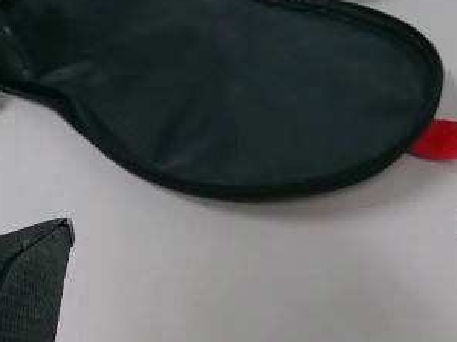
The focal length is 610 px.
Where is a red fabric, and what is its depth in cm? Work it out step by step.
Pixel: (447, 139)
Opposite edges: (445, 119), (445, 159)
Size in pixels = 159 - 119 = 40 px
True size ≈ 1.8 cm
Depth = focal length · true size / size in pixels = 610 · 1.8 / 40 = 27.4 cm
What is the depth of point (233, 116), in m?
0.288
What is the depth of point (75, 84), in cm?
31.0
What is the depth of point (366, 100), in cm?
29.0
